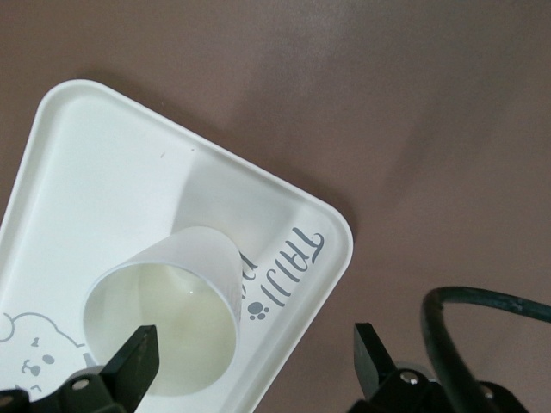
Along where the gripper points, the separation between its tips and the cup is seven centimetres.
